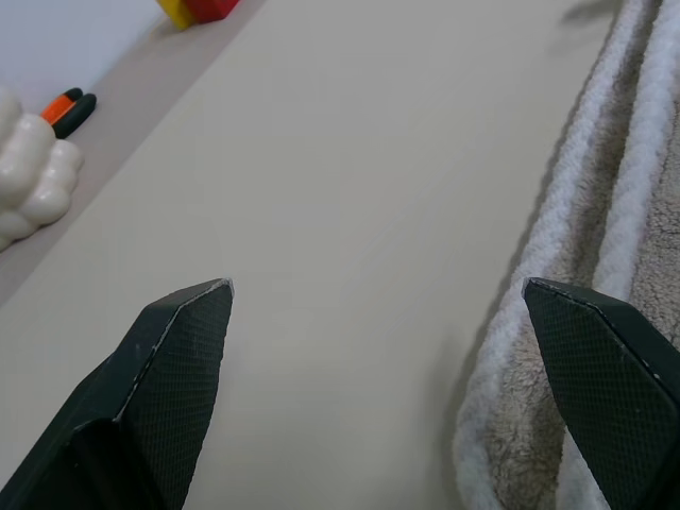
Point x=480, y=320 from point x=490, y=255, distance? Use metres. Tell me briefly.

As the crow flies, point x=480, y=320 to point x=490, y=255 is 0.025 m.

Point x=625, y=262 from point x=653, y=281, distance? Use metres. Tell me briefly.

As the crow flies, point x=625, y=262 to point x=653, y=281 is 0.009 m.

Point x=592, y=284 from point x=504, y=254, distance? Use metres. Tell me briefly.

As the crow flies, point x=592, y=284 to point x=504, y=254 is 0.029 m.

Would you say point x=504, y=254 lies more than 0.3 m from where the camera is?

No

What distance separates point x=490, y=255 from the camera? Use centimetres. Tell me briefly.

Along the camera's viewing axis, point x=490, y=255 is 14.6 cm out.

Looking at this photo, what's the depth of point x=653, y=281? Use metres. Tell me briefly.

Looking through the camera, point x=653, y=281 is about 0.117 m away.

